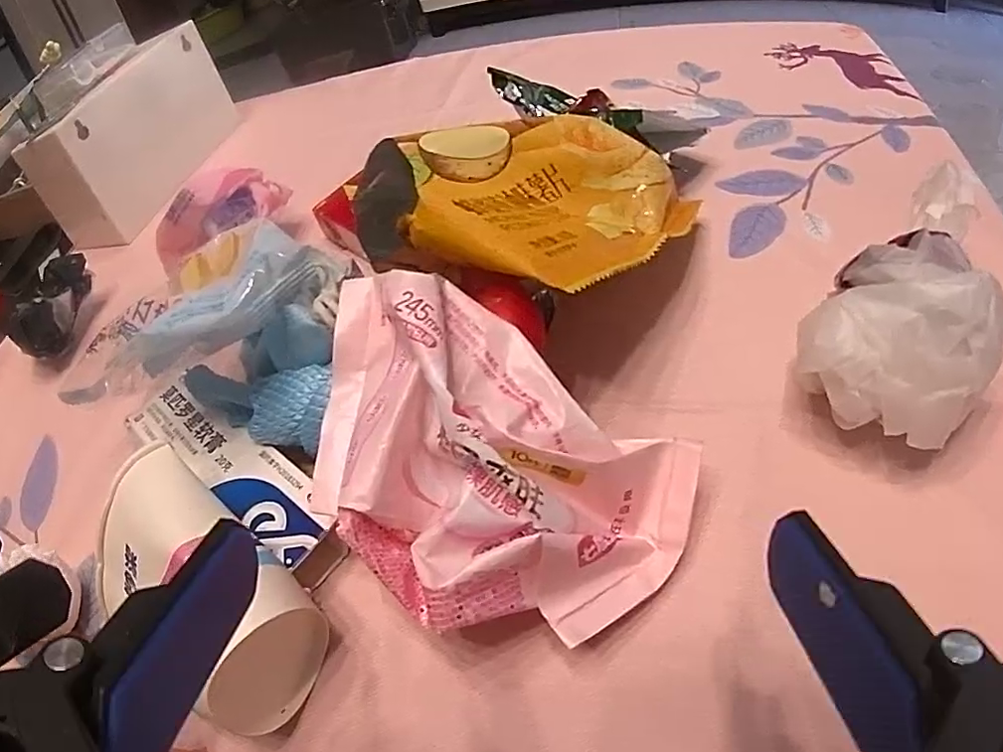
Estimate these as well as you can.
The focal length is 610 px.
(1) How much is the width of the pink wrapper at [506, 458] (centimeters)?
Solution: 8.1
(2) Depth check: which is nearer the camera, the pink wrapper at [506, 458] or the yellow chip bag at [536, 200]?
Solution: pink wrapper
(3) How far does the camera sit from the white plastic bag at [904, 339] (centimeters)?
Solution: 16.0
